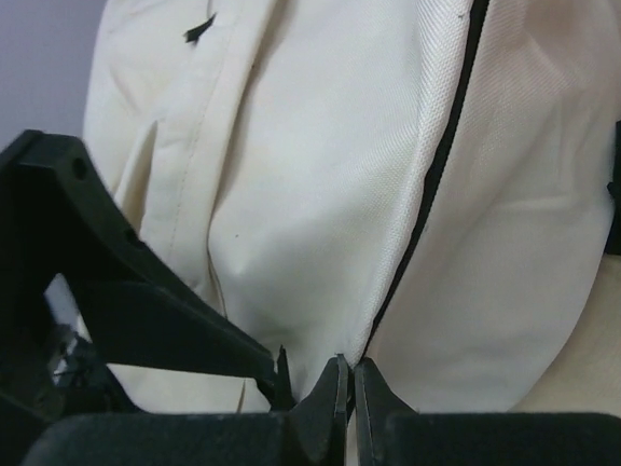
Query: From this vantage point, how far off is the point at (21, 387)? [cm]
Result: About 14.3cm.
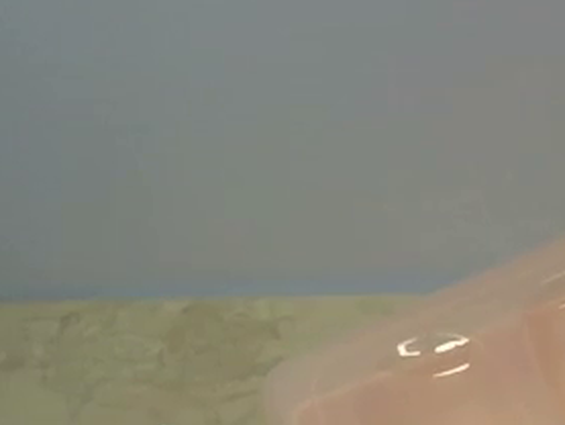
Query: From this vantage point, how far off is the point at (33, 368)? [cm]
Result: About 82.7cm.
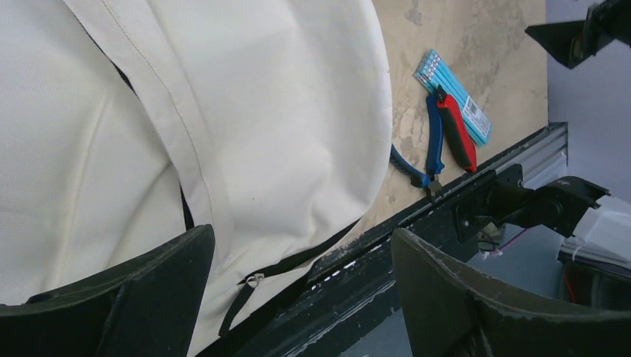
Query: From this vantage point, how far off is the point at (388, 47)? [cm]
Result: About 41.5cm.
